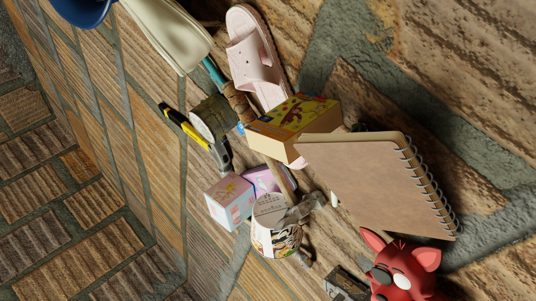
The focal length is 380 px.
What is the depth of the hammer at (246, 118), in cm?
75.7
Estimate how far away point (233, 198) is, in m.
0.89
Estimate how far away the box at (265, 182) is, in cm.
89.4
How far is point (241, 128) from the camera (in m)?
0.80
